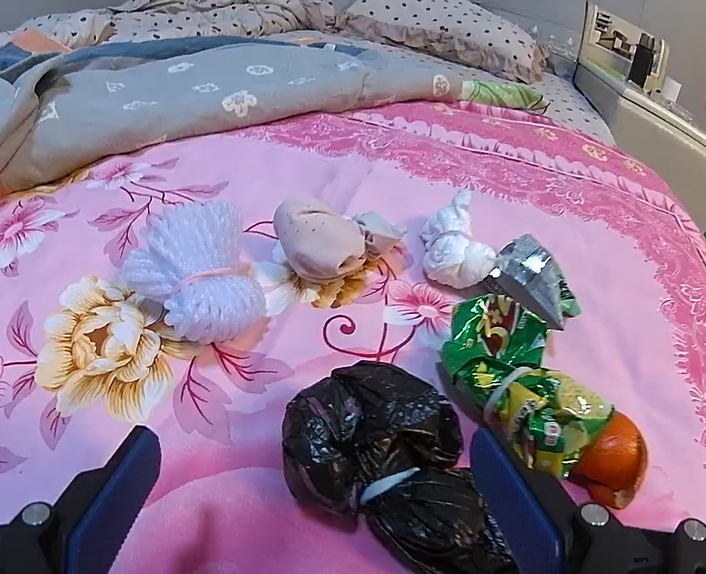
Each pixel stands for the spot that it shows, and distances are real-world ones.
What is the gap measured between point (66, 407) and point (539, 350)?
0.245 metres

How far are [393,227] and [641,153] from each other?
111.5cm

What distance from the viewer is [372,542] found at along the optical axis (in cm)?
14.3

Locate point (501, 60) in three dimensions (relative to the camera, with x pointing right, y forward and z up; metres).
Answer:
(0.535, 1.224, 0.803)

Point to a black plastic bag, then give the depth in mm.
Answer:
[382,469], 145 mm

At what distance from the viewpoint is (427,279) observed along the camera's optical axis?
0.952 feet

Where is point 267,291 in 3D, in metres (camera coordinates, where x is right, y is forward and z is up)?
(-0.054, 0.258, -0.003)

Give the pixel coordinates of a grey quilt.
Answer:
(181,96)

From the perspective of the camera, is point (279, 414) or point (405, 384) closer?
point (405, 384)

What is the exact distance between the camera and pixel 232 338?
214 millimetres

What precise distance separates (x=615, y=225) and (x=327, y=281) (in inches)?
13.56

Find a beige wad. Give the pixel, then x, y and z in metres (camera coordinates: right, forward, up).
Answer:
(321, 239), at (-0.018, 0.244, 0.028)

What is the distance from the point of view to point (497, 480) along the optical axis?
3.76 inches

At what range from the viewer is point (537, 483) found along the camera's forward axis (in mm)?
83

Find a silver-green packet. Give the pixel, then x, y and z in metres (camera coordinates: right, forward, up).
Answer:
[531, 277], at (0.119, 0.254, 0.008)

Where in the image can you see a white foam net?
(194, 268)

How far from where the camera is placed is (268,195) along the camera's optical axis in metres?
0.344

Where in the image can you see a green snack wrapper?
[515, 373]

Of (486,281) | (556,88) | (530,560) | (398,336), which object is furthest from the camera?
(556,88)

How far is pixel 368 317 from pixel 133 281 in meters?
0.141

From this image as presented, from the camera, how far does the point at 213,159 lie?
386 millimetres

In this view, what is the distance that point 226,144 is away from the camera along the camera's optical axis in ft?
1.362
